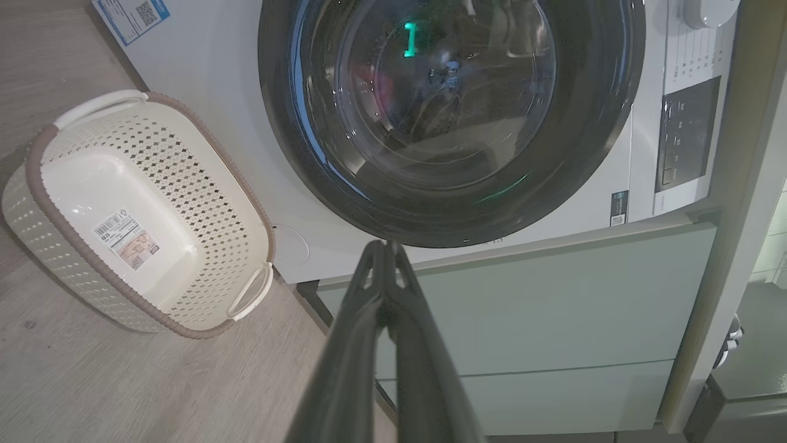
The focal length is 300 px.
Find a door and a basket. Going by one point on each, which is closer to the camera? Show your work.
Door: at (589, 154), depth ~ 40.3 cm
Basket: at (203, 185), depth ~ 49.3 cm
Comparison: 40.3 < 49.3
Closer to the camera: door
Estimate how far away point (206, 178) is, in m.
0.486
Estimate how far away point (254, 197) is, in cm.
50.5
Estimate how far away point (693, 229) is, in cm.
48.5
